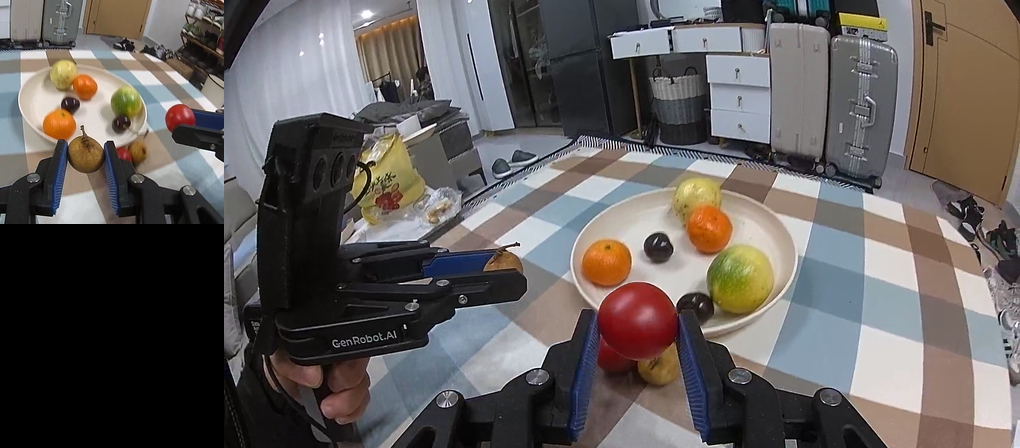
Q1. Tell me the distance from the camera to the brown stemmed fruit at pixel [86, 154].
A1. The camera is 4.6 in from the brown stemmed fruit at pixel [86, 154].

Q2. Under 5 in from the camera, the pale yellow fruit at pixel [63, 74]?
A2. No.

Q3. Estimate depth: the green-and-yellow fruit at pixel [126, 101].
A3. Its depth is about 11.3 in.

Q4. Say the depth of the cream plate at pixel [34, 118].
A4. About 10.0 in.

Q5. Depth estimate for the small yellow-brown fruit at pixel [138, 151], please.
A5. The camera is 9.4 in from the small yellow-brown fruit at pixel [138, 151].

